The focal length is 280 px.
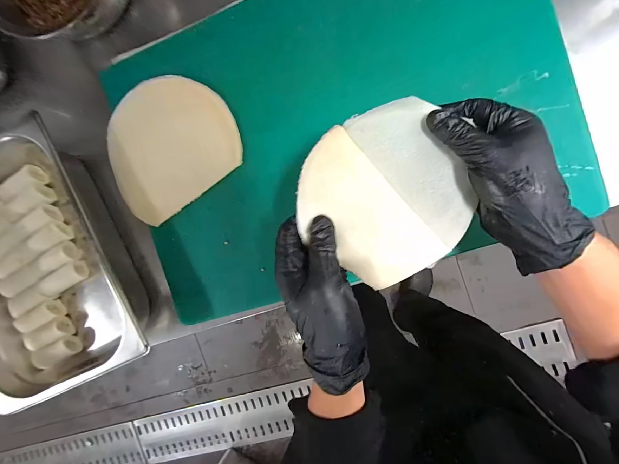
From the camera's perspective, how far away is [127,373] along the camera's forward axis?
57.09 inches

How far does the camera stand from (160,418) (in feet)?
4.725

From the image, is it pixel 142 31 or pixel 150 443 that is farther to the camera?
pixel 150 443

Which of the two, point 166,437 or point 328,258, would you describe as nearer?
point 328,258

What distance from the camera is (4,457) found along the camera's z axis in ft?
5.537

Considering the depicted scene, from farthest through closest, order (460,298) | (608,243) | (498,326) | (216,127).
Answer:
(460,298) > (498,326) > (216,127) > (608,243)

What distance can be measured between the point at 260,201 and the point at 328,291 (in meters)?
0.167

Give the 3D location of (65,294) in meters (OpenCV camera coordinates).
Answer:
(-0.372, 0.095, 0.430)

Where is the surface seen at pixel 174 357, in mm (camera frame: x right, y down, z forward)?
(-681, 635, 1423)

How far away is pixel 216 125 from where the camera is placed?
0.337 meters

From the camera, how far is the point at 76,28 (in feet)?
1.171

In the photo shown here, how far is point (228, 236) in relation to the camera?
0.352 metres

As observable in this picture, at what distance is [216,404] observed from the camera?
138.6cm

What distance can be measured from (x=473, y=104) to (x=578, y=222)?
0.405 ft

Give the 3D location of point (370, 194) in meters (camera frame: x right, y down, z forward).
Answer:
(0.056, -0.034, 0.261)

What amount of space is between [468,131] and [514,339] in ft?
2.198

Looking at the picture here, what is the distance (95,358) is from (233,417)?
118.1 centimetres

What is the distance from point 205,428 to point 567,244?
1.694 metres

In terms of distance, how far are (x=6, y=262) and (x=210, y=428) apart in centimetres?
136.3

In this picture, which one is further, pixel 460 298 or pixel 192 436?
pixel 192 436

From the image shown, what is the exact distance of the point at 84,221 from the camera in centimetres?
33.8

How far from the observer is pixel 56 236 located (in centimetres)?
39.6

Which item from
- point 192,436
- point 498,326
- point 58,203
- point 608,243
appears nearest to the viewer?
point 608,243
